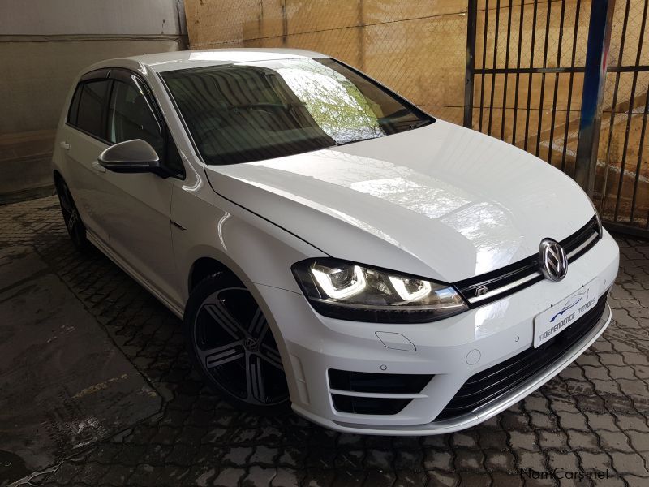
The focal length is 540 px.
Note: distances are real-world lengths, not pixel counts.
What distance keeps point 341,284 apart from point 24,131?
7.28m

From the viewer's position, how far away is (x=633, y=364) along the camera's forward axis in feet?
8.96

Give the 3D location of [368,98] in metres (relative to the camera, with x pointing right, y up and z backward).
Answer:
(0.27, 0.89, -3.33)

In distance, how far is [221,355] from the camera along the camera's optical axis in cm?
245

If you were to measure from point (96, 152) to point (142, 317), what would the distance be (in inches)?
44.3

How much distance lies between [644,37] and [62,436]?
17.4 feet

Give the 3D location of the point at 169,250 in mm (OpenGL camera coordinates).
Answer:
(-770, -34, -2705)

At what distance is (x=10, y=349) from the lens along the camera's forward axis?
3365 mm

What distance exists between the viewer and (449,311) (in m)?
1.83

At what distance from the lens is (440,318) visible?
1828 mm

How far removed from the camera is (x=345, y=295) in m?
1.87

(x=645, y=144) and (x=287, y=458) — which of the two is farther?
(x=645, y=144)

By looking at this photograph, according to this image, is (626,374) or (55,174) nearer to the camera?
(626,374)

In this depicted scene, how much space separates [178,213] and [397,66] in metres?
4.35

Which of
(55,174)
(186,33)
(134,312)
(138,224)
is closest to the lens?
(138,224)

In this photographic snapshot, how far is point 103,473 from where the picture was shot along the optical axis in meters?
2.29

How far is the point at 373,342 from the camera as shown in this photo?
5.98ft

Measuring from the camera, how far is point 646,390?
8.29 feet

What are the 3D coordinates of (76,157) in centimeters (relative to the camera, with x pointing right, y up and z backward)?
(-179, 62, -391)

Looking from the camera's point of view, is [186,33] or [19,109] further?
[186,33]

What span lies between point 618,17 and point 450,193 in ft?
13.4

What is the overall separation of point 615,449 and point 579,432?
0.48 feet

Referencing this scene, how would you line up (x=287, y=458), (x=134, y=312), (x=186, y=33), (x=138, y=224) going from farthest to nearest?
(x=186, y=33) > (x=134, y=312) > (x=138, y=224) > (x=287, y=458)
